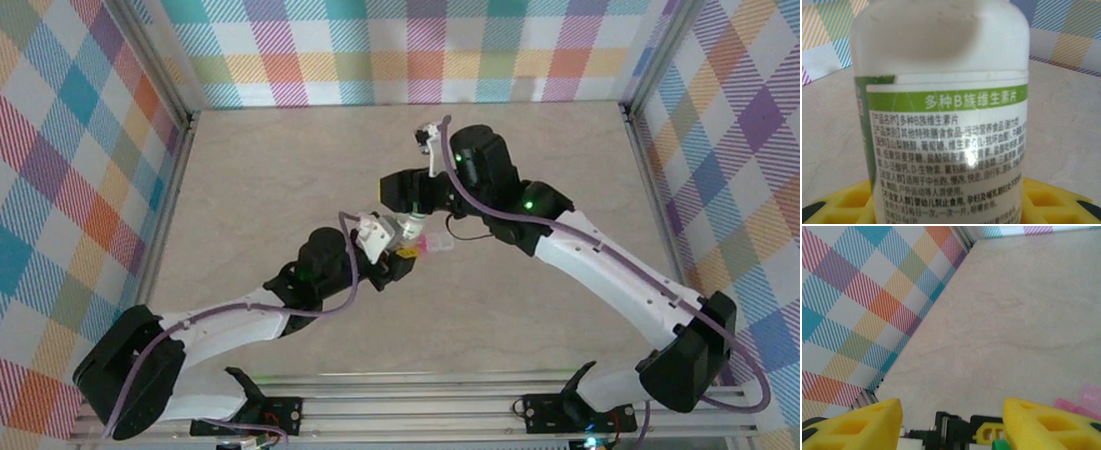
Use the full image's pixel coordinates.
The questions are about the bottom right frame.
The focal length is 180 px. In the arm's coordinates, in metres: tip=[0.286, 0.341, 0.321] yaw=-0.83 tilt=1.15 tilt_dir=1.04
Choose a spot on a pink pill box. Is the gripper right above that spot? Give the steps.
Pink pill box: at (1082, 401)
Going straight down, the gripper lands at: (1053, 446)
Gap right in the picture ≈ 0.064 m
Gap up in the picture ≈ 0.064 m
Picture right, in the arm's axes = (cos(yaw), sin(yaw)) = (cos(-0.83), sin(-0.83)) = (0.675, -0.738)
Picture up, in the arm's axes = (-sin(yaw), cos(yaw)) = (0.738, 0.675)
Move = gap right * picture right + gap up * picture up = 0.064 * (0.675, -0.738) + 0.064 * (0.738, 0.675) = (0.090, -0.004) m
Goal = tip + move = (0.286, 0.341) + (0.090, -0.004) = (0.376, 0.337) m
Length of the move = sqrt(0.090^2 + (-0.004)^2) = 0.090 m
Lined up (within 0.02 m)? 0.090 >= 0.02, so no
